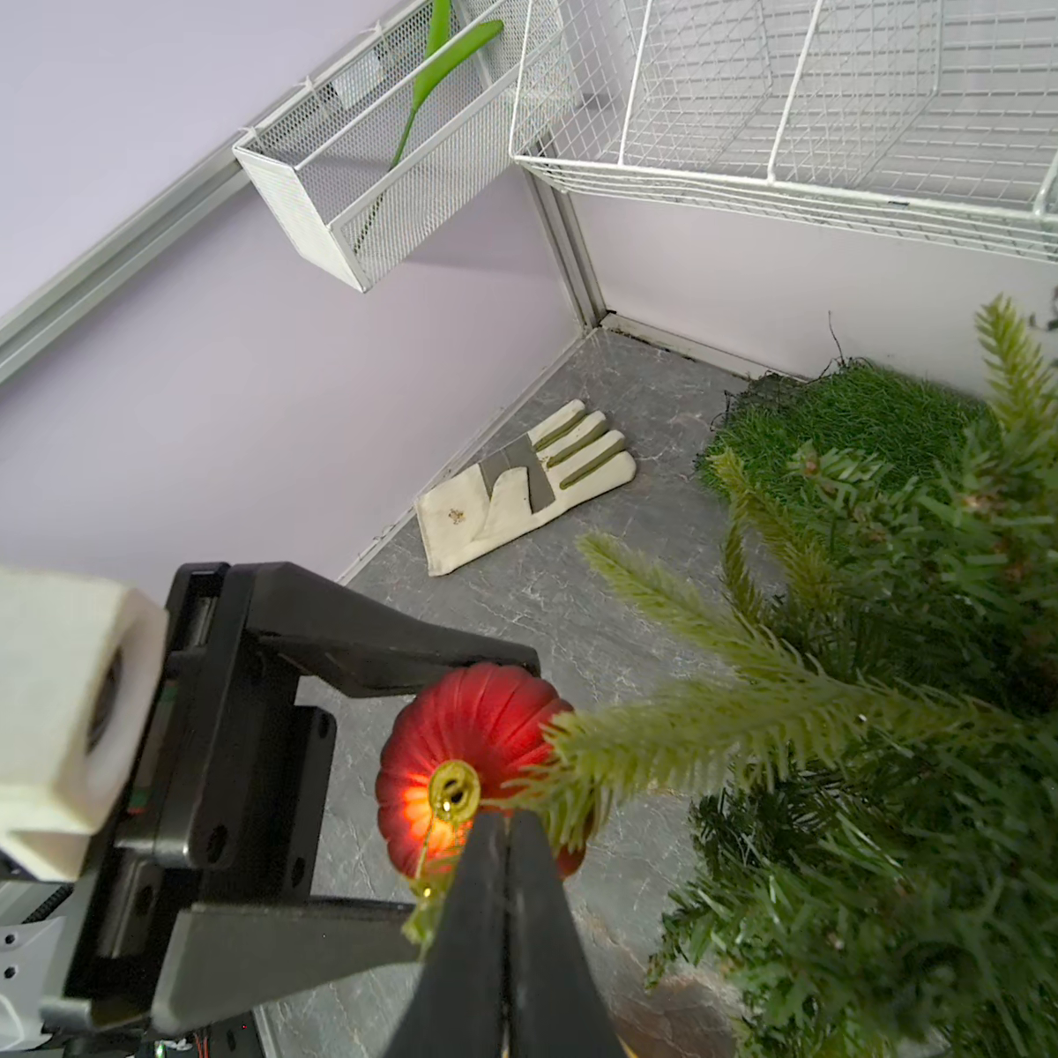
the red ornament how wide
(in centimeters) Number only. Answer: 2.9
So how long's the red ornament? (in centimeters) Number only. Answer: 4.7
